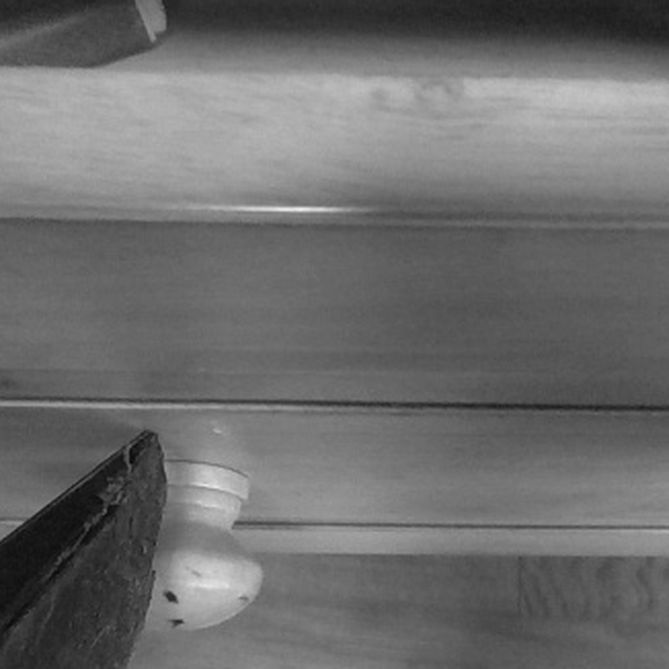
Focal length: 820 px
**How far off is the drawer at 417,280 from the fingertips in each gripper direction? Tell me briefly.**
About 8 mm left, 35 mm up and 18 mm back.

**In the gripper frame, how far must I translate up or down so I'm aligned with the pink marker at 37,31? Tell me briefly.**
The pink marker at 37,31 is 21 mm up.

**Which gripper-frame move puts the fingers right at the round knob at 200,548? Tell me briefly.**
The round knob at 200,548 is 35 mm left, 12 mm down and 5 mm back.

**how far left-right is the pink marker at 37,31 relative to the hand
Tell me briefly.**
About 99 mm left, I think.

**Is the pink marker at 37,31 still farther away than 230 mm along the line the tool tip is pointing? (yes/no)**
no

